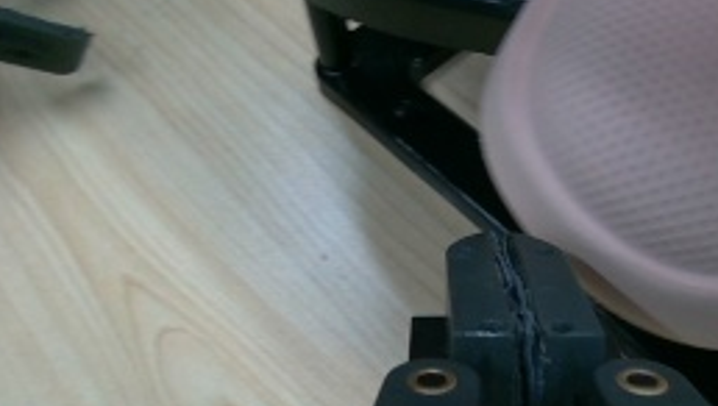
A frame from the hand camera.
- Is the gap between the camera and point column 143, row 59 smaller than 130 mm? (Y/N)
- N
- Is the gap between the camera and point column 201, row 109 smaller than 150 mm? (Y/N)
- N
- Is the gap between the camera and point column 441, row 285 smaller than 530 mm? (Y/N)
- Y
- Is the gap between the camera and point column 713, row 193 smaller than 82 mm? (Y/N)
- N
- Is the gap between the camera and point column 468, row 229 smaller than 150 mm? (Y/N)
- N
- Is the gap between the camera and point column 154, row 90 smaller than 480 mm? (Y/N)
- Y
